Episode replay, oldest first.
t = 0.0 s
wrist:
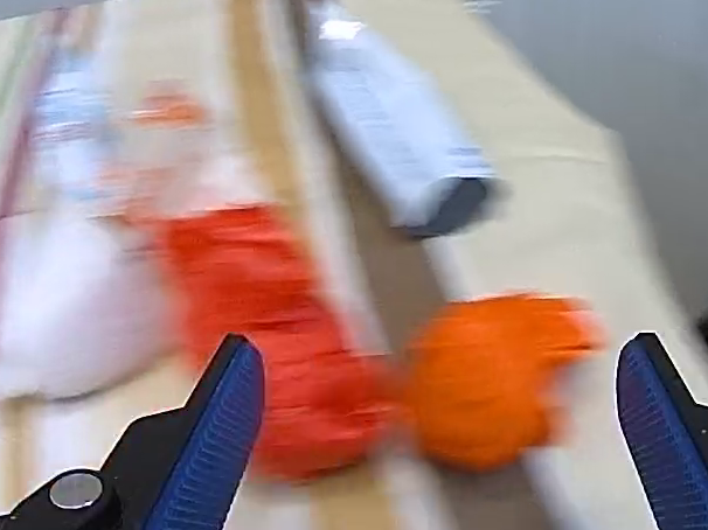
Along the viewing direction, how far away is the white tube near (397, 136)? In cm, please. around 25.7 centimeters
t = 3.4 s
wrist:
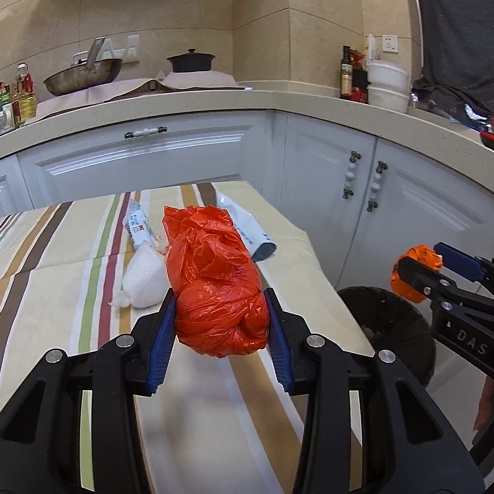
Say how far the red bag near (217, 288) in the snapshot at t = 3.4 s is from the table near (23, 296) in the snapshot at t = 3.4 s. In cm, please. around 26.3 centimeters
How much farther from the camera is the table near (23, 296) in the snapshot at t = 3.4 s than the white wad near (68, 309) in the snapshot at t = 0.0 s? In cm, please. 3.6 centimeters
